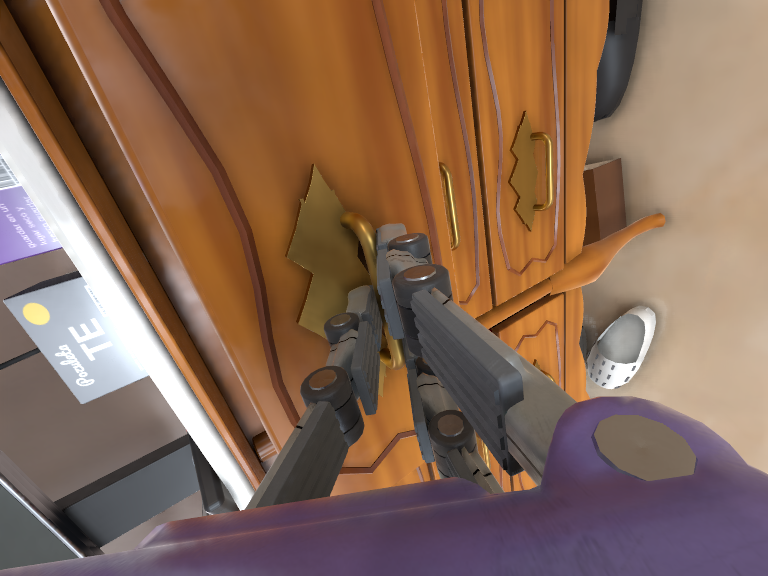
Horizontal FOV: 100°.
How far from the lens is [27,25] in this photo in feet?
0.59

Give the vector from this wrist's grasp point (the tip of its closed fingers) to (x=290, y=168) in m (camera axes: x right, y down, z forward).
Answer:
(-0.042, -0.066, -0.005)

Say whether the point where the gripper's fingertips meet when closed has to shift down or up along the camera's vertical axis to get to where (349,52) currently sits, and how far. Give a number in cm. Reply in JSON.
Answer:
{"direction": "up", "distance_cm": 11.7}

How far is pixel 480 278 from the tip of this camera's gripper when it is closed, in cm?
26.3

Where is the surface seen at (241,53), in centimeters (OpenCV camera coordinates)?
(-5.4, -8.9, 12.2)

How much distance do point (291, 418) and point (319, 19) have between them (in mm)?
185

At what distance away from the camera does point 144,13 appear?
0.11m

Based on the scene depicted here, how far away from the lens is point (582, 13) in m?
0.36

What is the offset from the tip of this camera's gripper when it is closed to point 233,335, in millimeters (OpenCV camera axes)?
(-70, 8, 1)

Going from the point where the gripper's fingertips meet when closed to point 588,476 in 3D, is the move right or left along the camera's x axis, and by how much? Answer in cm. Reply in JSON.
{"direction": "right", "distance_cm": 1.8}

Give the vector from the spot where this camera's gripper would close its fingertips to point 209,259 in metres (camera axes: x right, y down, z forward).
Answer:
(-0.074, -0.025, -0.012)

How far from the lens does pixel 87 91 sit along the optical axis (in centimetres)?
19.8

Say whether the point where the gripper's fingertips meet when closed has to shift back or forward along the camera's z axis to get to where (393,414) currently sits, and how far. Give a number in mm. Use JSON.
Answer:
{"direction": "forward", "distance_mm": 62}

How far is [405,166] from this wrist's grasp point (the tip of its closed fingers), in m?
0.08

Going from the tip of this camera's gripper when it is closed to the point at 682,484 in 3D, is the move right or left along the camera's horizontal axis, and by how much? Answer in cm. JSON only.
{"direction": "right", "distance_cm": 2.3}

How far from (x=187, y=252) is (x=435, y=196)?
126mm

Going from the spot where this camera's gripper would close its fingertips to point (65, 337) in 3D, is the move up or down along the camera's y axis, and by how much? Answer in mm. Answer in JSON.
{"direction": "down", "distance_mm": 22}

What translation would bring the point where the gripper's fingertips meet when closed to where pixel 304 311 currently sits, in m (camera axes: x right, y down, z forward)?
(-0.040, -0.002, 0.010)

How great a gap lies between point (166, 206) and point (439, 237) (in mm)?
134

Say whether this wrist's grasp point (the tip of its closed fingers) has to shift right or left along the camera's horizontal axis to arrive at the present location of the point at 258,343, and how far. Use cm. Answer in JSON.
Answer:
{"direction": "left", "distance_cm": 6.1}
